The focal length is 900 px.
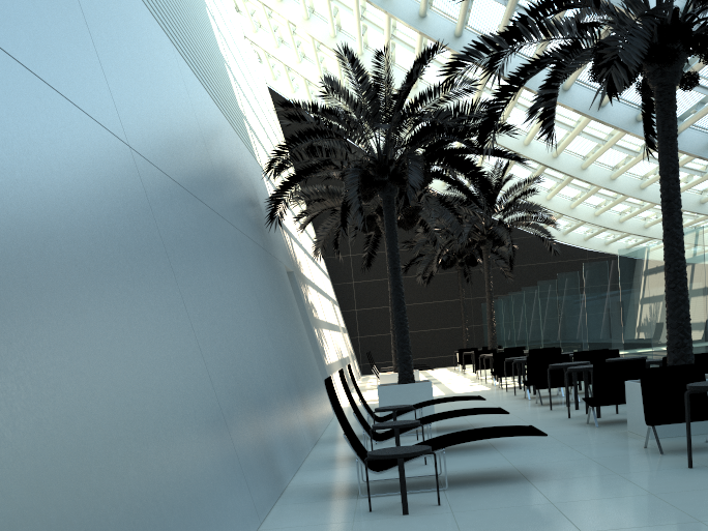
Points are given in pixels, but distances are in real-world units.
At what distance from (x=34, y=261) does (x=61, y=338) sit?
0.39m

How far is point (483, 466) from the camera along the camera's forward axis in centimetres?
958

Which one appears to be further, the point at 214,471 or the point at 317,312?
the point at 317,312

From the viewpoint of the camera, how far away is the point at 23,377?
149 inches

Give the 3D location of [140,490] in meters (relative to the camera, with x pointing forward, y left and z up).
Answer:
(4.69, 1.14, -1.18)

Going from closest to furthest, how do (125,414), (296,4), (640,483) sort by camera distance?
(125,414)
(640,483)
(296,4)

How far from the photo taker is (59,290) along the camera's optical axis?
4668mm

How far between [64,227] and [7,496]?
223cm

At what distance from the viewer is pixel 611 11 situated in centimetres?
1213

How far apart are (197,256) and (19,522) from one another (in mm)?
5927

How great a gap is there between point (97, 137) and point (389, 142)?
11.5m

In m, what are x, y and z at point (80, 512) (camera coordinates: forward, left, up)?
(3.80, 1.19, -1.05)

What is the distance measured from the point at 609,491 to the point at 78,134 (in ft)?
16.3

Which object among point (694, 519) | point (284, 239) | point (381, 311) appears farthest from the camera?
point (381, 311)

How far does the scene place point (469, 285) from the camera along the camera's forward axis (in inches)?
1634

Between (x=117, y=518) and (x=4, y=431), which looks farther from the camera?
(x=117, y=518)

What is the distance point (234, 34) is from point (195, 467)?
2494 centimetres

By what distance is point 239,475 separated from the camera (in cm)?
730

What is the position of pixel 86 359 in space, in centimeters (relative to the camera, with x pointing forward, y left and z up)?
(466, 138, -48)

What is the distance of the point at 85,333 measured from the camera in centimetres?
480

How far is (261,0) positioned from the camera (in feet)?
97.6

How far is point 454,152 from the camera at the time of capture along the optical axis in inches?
675

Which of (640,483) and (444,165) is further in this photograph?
(444,165)
